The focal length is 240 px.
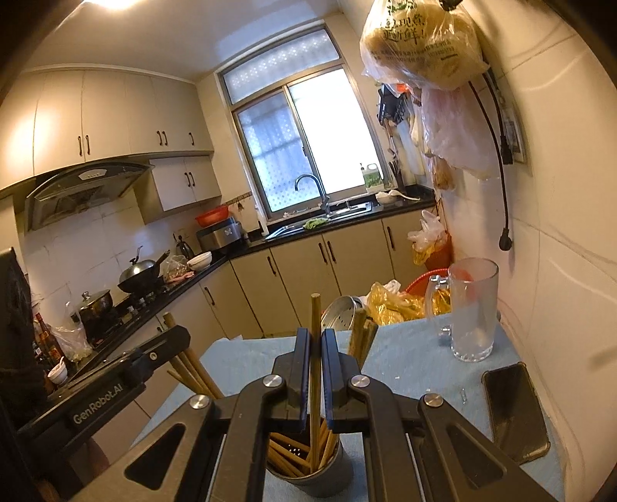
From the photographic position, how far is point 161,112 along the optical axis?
49.01 inches

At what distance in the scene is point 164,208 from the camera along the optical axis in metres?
1.396

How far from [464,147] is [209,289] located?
147.4cm

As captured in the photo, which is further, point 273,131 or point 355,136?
point 273,131

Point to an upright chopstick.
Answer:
(315, 308)

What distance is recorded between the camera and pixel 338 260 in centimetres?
144.4

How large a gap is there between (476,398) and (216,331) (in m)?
1.436

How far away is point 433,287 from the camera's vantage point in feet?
1.079

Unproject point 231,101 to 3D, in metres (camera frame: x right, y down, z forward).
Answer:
(-0.800, -1.666, 1.774)

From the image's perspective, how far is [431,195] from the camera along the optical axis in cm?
117.4

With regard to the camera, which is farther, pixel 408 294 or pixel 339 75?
pixel 339 75

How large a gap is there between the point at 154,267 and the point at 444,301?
1.481m

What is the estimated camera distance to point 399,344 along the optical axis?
40.5 cm

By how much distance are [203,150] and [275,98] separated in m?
0.796

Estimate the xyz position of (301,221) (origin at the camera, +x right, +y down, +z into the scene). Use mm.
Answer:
(-88, -397, 1821)

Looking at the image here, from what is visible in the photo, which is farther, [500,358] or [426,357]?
[426,357]

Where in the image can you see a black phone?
[515, 409]

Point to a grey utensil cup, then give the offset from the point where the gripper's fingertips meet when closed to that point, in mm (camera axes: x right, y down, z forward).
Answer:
[339, 475], offset (26, 175, 49)

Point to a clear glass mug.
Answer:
[472, 308]

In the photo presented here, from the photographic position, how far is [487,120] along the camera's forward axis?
0.316m

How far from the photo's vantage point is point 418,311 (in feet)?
2.515
